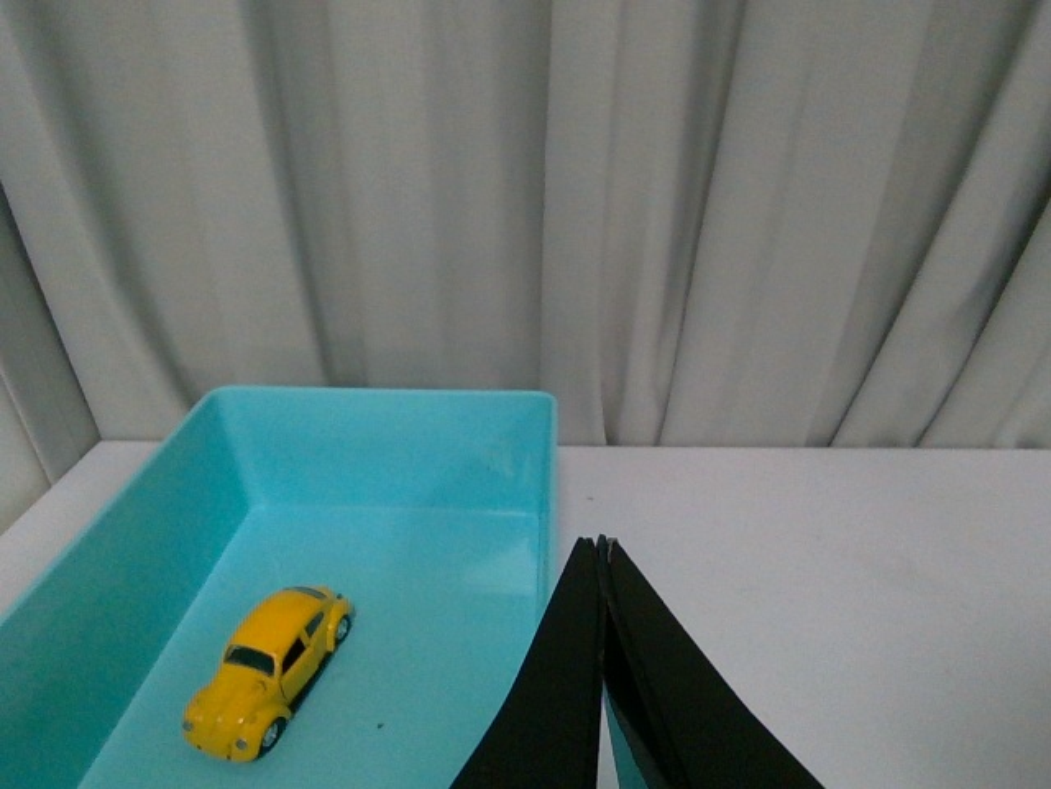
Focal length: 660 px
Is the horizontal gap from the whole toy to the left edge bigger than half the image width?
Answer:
No.
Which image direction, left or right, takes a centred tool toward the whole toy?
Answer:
Left.
